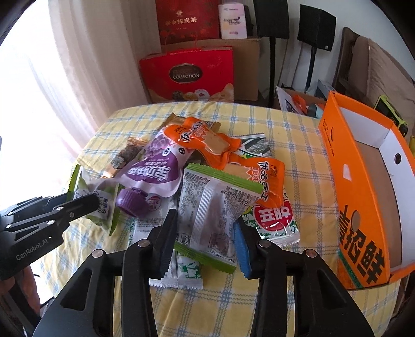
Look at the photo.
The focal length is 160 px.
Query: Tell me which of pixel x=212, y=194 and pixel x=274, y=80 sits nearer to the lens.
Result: I'd say pixel x=212, y=194.
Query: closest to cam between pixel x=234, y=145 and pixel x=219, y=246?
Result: Pretty sure it's pixel x=219, y=246.
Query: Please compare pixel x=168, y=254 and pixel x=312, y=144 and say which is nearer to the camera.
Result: The nearer one is pixel x=168, y=254.
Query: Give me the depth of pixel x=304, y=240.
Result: It's about 0.122 meters away.
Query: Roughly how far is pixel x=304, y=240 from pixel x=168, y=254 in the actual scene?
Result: It's about 0.128 meters.
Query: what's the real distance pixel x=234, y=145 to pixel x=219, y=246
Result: 0.119 meters
